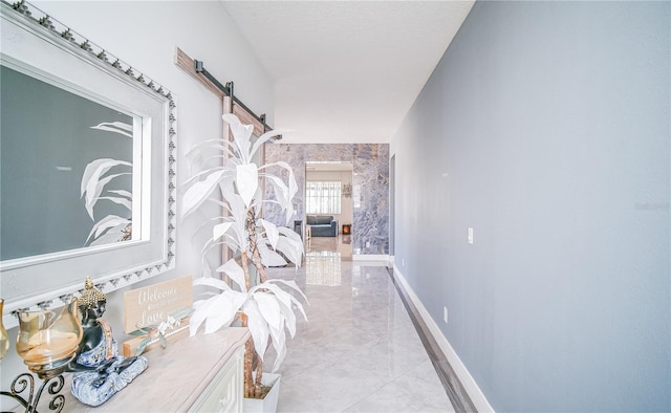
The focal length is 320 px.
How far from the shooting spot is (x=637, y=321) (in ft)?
2.97

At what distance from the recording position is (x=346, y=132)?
6.45 meters

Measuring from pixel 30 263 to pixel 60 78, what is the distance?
528mm

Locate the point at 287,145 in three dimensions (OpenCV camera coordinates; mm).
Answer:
(-1157, -1488, 7816)

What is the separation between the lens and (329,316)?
376 centimetres

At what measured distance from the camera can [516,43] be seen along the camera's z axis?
1.63m

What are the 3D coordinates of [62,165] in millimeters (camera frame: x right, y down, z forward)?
(-813, -123, 959)

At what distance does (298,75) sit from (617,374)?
341 centimetres

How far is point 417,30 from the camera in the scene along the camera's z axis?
2.55 metres

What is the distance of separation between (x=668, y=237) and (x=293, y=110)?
4.58 metres

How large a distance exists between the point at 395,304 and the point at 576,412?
10.3 feet

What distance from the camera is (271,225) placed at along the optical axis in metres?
1.57

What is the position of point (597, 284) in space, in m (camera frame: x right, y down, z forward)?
(0.87, 0.26, 1.07)

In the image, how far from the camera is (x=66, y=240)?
3.20ft

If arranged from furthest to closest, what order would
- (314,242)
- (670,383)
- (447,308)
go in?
(314,242)
(447,308)
(670,383)

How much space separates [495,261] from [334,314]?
232 centimetres

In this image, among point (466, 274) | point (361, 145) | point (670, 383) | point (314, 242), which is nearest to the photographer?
point (670, 383)

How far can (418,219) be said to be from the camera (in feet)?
13.8

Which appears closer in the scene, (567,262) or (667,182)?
(667,182)

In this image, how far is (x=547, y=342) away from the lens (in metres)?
1.35

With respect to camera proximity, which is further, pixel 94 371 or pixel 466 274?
pixel 466 274

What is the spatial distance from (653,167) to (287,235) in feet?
4.89

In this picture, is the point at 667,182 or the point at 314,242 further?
the point at 314,242
